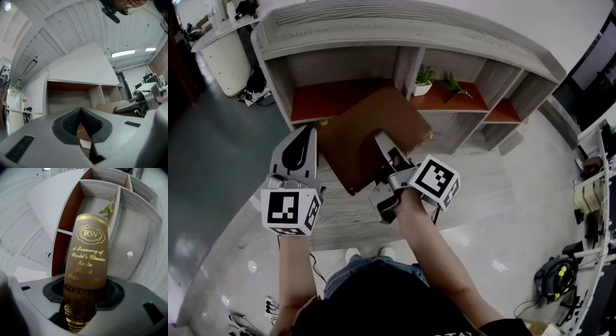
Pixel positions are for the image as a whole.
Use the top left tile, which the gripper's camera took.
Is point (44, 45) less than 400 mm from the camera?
no
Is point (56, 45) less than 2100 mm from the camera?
yes
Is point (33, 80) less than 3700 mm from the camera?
yes
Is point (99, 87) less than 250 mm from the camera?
no
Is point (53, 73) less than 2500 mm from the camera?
yes
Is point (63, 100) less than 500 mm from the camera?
yes
